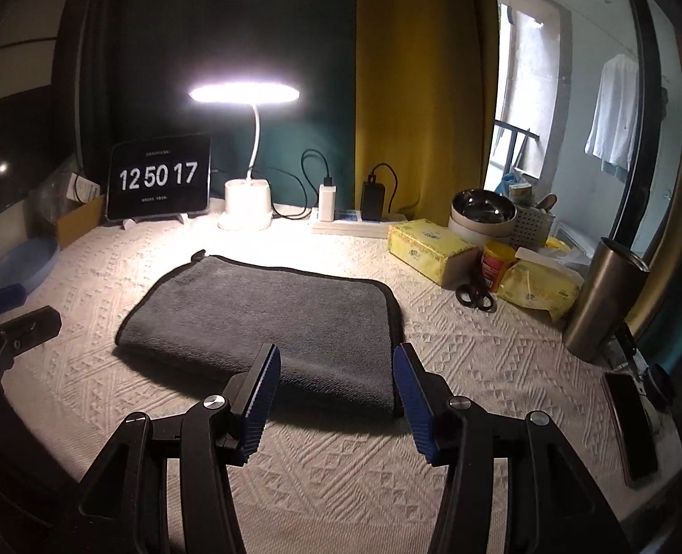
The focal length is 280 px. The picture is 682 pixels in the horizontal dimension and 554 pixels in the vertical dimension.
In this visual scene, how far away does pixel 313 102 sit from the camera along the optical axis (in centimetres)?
44.7

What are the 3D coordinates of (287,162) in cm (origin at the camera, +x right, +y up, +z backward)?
(-10.5, 22.9, -51.7)

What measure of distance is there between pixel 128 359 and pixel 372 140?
1.731ft

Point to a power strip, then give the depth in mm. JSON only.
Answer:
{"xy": [359, 224], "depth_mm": 500}

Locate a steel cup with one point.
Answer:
(604,297)

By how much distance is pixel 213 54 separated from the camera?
1.268 ft

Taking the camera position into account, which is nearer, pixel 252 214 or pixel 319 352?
pixel 319 352

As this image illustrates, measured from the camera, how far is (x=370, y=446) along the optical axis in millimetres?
192

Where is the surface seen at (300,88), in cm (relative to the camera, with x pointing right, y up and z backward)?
(-7.3, 35.0, -42.9)

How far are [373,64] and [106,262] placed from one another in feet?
1.922

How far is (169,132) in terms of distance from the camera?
0.485 m

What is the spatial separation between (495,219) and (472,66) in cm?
28.5

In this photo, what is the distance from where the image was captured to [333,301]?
0.330 meters

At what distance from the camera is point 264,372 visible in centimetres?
9.4

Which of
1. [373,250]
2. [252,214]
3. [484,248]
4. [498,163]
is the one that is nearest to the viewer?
[484,248]

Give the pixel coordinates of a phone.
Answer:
[631,428]

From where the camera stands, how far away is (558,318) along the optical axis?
29.6 cm

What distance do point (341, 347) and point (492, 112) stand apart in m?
0.483

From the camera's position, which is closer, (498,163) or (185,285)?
(185,285)

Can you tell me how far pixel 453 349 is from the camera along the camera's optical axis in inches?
11.30
